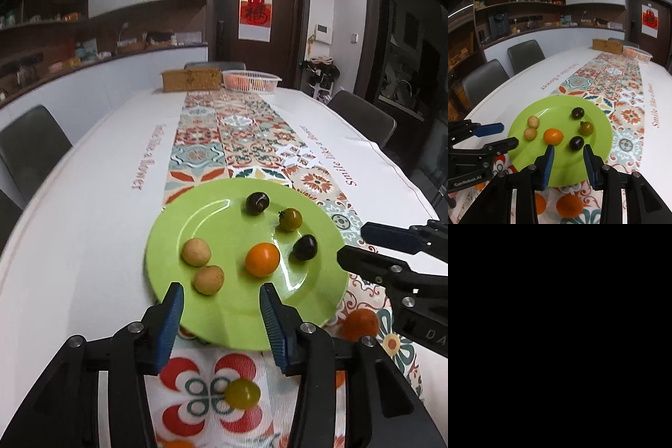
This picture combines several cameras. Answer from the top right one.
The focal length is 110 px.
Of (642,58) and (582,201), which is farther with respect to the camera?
(642,58)

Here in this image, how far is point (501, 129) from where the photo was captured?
0.540ft

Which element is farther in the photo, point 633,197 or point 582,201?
point 582,201

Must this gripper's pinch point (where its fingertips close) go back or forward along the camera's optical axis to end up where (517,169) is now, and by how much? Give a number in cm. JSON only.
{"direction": "forward", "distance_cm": 3.3}

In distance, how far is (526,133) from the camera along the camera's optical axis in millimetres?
207

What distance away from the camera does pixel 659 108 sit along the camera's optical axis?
0.786ft

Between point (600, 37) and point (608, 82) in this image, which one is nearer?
point (608, 82)

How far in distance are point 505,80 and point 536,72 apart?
1.423 ft

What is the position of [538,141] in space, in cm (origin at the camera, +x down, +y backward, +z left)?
(6.2, -21.5, 4.7)

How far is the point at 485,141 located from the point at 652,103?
0.529m

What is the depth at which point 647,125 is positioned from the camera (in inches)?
8.10

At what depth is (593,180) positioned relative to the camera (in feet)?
0.214

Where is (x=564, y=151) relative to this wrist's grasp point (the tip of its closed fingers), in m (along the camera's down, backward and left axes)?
(0.030, -0.067, 0.004)

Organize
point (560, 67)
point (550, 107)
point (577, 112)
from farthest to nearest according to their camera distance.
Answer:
point (560, 67) → point (550, 107) → point (577, 112)

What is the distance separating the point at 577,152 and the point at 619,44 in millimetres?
877

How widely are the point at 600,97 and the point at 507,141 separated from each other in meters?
0.271

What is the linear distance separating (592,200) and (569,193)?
4.1cm

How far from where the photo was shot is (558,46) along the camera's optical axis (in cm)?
136.9

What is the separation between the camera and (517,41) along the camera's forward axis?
87.2 cm

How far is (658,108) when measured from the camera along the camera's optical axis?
23.8cm

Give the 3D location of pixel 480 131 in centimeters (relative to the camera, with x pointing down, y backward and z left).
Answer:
(2.8, -13.2, 12.7)

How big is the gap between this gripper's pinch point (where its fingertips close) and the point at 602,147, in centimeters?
8.1

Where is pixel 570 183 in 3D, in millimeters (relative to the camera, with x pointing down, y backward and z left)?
(108, -134, -14)

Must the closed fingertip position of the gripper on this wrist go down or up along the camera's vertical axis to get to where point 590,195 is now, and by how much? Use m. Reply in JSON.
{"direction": "down", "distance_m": 0.093}

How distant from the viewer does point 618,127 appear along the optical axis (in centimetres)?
21.8

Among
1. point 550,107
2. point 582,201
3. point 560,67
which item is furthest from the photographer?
point 560,67

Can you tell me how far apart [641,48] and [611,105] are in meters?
2.190
